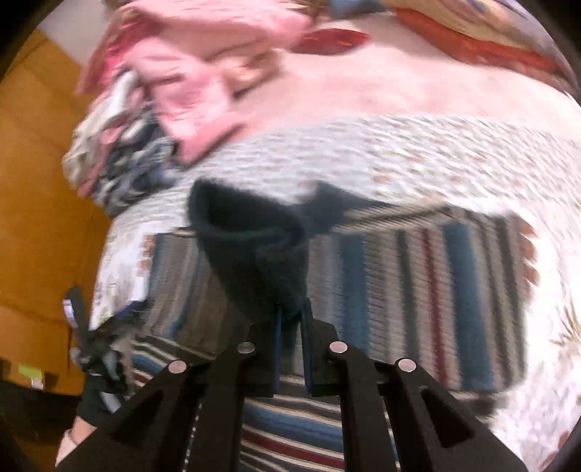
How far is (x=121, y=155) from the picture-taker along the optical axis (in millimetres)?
381

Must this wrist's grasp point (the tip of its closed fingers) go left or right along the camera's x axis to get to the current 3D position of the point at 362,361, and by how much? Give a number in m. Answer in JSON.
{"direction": "right", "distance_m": 0.024}

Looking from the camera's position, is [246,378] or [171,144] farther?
[171,144]

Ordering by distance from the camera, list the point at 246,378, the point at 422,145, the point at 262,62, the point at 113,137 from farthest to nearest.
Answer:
the point at 262,62 → the point at 113,137 → the point at 422,145 → the point at 246,378

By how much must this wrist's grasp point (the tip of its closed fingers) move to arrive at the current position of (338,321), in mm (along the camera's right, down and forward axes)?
(45, 34, 71)

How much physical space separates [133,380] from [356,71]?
2.538ft

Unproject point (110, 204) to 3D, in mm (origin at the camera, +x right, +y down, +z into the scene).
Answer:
(-580, -136, 542)

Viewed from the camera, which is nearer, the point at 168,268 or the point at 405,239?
the point at 405,239

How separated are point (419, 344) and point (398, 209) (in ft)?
0.443

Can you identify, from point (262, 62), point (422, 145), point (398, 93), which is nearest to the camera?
point (422, 145)

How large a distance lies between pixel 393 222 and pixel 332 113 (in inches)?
9.45

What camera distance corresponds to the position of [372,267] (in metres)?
0.202

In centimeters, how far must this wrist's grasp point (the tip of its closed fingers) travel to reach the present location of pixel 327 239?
11.6

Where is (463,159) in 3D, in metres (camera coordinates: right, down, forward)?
(0.225, -0.114, 0.207)

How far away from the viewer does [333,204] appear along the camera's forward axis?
0.233 metres

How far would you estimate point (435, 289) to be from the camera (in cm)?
16.9

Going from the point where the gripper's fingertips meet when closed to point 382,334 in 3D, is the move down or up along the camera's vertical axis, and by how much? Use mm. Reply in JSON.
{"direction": "down", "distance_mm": 42}

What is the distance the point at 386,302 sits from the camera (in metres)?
0.187

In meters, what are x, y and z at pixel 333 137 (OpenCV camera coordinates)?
(0.065, -0.162, 0.299)

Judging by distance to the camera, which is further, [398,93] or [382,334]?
[398,93]

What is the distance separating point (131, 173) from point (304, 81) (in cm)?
45.3

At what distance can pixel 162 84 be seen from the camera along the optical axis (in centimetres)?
34.0

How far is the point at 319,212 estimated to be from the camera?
0.239 m

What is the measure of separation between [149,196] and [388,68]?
0.639 m

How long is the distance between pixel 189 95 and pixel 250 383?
0.520 m

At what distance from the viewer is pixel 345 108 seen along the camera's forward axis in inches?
12.66

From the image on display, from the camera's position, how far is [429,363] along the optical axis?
147 millimetres
